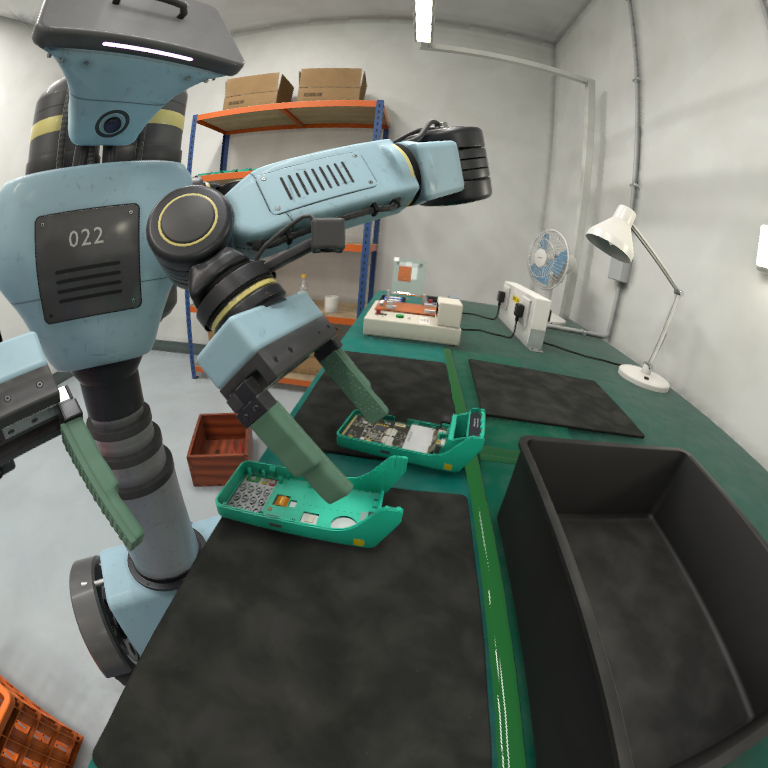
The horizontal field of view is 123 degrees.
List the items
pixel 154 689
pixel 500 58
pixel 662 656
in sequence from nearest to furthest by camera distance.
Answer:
pixel 154 689, pixel 662 656, pixel 500 58

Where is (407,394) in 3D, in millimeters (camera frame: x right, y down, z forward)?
(40, 18, 605)

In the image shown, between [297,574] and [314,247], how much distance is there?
0.26m

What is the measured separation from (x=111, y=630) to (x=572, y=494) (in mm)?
895

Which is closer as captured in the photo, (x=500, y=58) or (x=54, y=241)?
(x=54, y=241)

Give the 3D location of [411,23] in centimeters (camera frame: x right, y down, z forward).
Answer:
(19.0, -248.7, 156.4)

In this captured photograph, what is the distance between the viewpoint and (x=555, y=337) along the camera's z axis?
1164mm

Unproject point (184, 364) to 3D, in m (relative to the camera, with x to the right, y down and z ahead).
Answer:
(-1.560, -0.153, 2.498)

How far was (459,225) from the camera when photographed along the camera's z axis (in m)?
2.16

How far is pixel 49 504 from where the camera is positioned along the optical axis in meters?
1.00

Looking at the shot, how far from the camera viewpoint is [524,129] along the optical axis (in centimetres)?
183.2

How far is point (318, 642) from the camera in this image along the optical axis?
0.678 ft

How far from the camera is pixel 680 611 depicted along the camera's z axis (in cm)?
20.7

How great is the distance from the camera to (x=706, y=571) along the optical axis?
0.22 meters

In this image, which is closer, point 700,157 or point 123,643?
point 123,643

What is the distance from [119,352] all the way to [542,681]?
22.42 inches

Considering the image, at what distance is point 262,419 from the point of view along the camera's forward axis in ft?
0.67

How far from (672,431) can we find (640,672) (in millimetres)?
577

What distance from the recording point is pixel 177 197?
20.8cm

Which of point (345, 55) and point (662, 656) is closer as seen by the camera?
point (662, 656)

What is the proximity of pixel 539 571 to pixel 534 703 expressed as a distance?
9.9cm

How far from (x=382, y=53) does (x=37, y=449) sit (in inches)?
127.18

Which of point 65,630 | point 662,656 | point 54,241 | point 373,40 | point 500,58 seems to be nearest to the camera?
point 662,656
